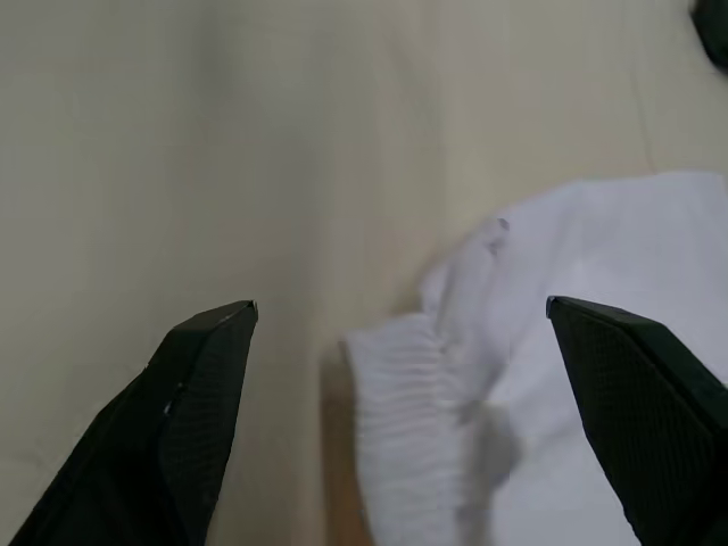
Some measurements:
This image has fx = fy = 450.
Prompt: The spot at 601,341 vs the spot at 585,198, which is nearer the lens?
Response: The spot at 601,341 sits closer.

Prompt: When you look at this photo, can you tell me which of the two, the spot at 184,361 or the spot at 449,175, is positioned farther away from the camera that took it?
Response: The spot at 449,175 is more distant.

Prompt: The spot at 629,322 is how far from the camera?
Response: Around 77 millimeters.

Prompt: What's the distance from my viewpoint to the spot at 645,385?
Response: It's 68 millimeters away.

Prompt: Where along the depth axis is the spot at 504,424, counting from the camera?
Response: Depth: 112 millimeters.

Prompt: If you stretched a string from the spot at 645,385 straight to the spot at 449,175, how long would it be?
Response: Roughly 116 millimeters in a straight line.

